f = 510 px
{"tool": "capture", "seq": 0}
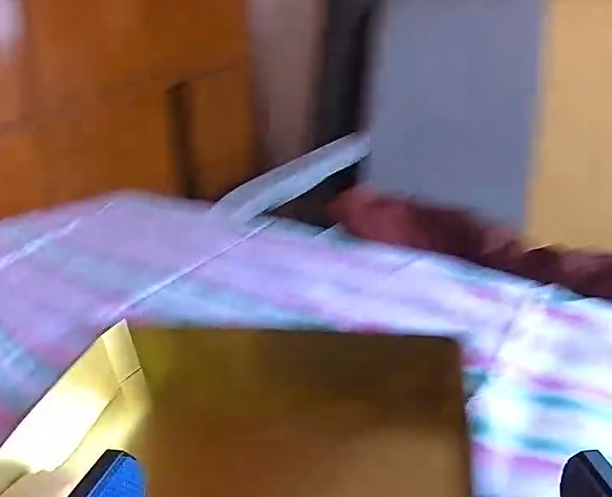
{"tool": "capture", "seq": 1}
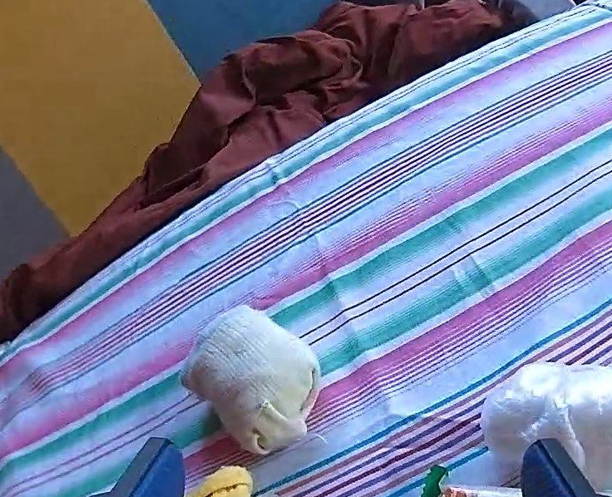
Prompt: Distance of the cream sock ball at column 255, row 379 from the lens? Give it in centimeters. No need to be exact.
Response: 23cm

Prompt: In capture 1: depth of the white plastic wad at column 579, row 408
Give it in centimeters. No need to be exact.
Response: 15cm

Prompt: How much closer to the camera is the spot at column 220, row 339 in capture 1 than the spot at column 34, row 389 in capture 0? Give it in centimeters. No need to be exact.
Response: 14cm

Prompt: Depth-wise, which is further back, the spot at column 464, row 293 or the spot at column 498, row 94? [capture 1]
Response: the spot at column 498, row 94

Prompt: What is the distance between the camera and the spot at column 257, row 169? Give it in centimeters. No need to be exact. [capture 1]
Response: 43cm

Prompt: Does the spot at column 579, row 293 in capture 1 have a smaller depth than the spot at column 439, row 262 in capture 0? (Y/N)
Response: Y

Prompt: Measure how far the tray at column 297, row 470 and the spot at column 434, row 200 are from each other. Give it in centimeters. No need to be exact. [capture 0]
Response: 83cm

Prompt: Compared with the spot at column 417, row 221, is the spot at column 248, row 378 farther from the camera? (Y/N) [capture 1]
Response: N

